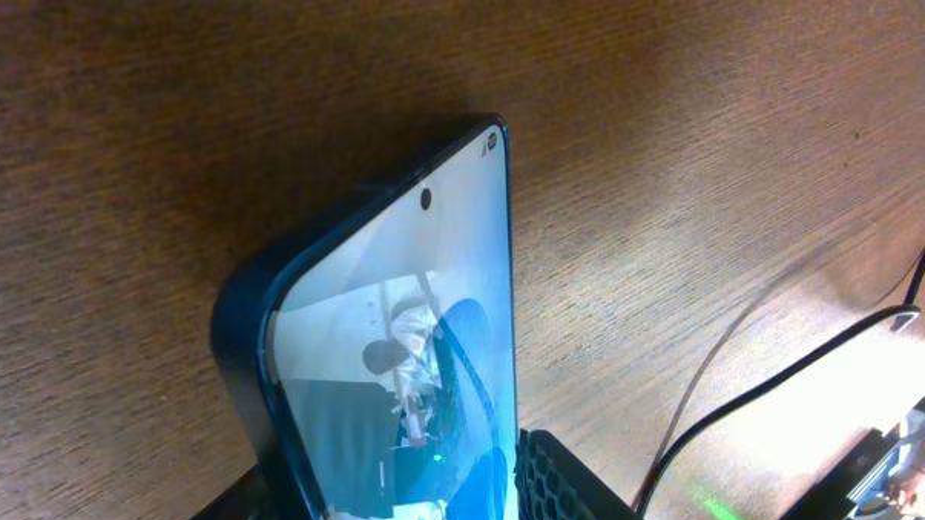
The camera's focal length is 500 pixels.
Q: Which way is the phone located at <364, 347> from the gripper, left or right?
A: Left.
